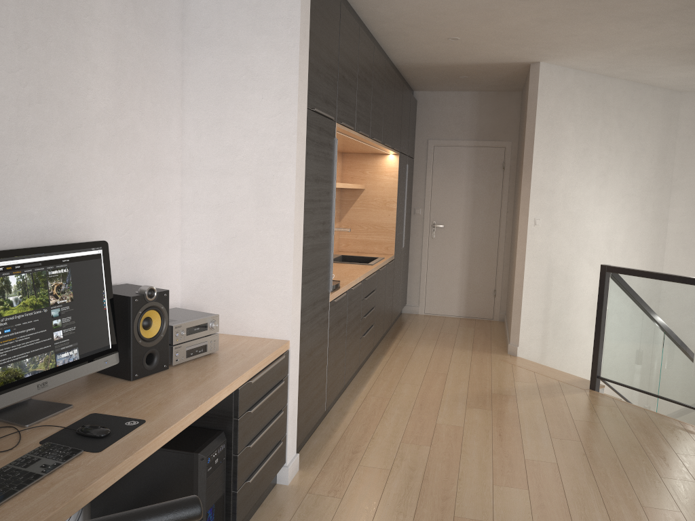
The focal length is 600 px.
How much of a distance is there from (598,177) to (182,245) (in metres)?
4.50

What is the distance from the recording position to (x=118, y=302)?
2.27 m

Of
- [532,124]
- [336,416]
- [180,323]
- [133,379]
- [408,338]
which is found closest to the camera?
[133,379]

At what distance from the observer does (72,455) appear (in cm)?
164

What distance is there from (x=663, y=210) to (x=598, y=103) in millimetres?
1633

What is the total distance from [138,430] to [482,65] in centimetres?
482

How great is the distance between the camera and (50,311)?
6.40ft

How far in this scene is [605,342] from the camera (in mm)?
4687

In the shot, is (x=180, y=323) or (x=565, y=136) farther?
(x=565, y=136)

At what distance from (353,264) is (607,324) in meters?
2.11

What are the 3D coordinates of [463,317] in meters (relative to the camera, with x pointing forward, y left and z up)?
(7.35, -1.41, -0.69)

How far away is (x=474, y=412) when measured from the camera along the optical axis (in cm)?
419

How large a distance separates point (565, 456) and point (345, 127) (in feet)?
7.84

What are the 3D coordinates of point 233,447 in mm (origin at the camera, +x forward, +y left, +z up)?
(2419, 460, -751)

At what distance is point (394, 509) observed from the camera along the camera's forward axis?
2868 mm

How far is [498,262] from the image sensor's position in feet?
23.5

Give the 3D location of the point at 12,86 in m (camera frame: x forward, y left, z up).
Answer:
(1.93, 1.07, 0.56)

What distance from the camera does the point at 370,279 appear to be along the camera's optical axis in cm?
498

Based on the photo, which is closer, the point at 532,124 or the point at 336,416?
the point at 336,416

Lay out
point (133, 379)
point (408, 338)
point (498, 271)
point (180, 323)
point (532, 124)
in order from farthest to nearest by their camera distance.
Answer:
1. point (498, 271)
2. point (408, 338)
3. point (532, 124)
4. point (180, 323)
5. point (133, 379)

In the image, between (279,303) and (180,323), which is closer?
(180,323)

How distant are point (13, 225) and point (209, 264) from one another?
3.75 ft

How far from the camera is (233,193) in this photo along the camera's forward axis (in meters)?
2.97
